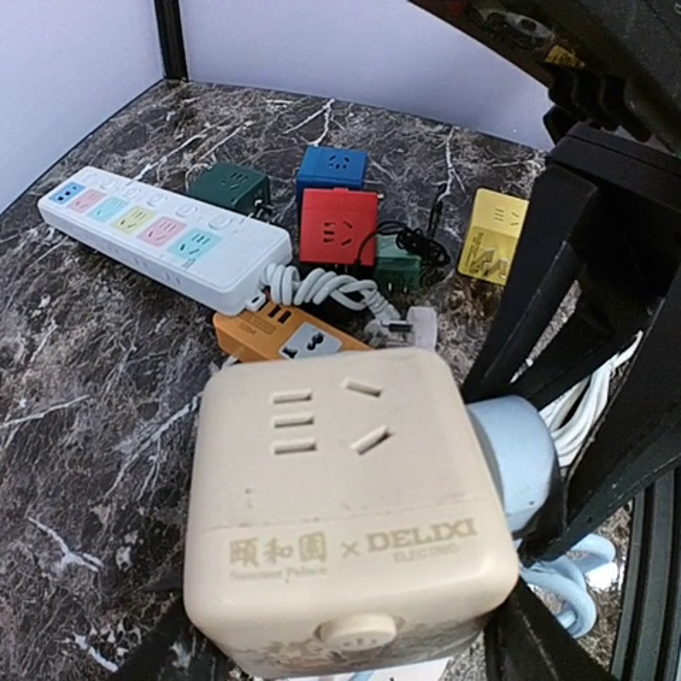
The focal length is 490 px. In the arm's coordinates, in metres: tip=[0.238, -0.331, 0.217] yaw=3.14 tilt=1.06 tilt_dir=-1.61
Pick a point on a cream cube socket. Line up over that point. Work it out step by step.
Cream cube socket: at (351, 545)
Spot straight below the gripper: (361, 600)
Offset right in the picture ≈ -0.003 m
Offset up in the picture ≈ 0.005 m
Picture right, in the arm's axes = (cos(yaw), sin(yaw)) = (cos(3.14), sin(3.14)) = (-1.000, 0.002)
Picture up, in the arm's axes = (-sin(yaw), cos(yaw)) = (-0.002, -1.000)
Move = offset right × picture right + offset up × picture up = -0.003 × (-1.000, 0.002) + 0.005 × (-0.002, -1.000) = (0.003, -0.005) m
Goal = tip + move = (0.238, -0.331) + (0.003, -0.005) = (0.241, -0.336) m
Length of the move = √(0.003² + (-0.005)²) = 0.006 m
Already lined up (within 0.02 m)? 0.006 < 0.02, so yes
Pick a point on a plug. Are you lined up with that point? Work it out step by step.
Plug: at (234, 187)
Spot straight below the gripper: (361, 600)
Offset right in the picture ≈ -0.096 m
Offset up in the picture ≈ 0.342 m
Picture right, in the arm's axes = (cos(yaw), sin(yaw)) = (cos(3.14), sin(3.14)) = (-1.000, 0.002)
Picture up, in the arm's axes = (-sin(yaw), cos(yaw)) = (-0.002, -1.000)
Move = offset right × picture right + offset up × picture up = -0.096 × (-1.000, 0.002) + 0.342 × (-0.002, -1.000) = (0.095, -0.342) m
Goal = tip + move = (0.238, -0.331) + (0.095, -0.342) = (0.333, -0.673) m
Length of the move = √(0.095² + (-0.342)²) = 0.355 m
Lined up (within 0.02 m)? 0.355 ≥ 0.02, so no
